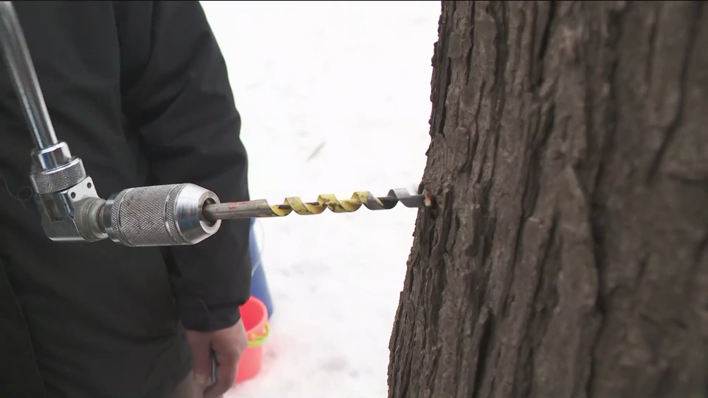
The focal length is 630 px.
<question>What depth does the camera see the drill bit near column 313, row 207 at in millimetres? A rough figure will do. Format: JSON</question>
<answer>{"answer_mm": 344}</answer>
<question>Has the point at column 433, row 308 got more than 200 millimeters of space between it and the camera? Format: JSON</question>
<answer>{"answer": true}</answer>
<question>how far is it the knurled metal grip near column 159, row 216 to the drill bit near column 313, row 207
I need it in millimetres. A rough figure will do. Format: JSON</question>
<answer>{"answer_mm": 89}</answer>
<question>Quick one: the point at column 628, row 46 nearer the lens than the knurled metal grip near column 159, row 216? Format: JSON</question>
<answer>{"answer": true}</answer>
